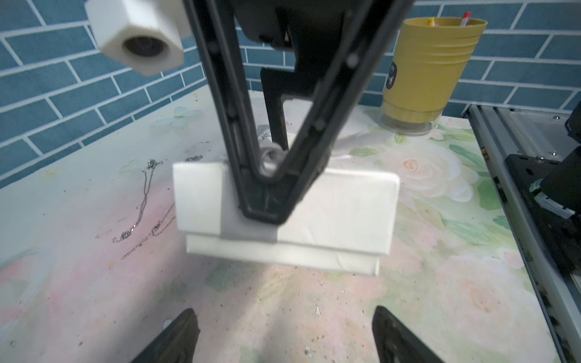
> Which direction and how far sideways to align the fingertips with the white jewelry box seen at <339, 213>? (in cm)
1.8 right
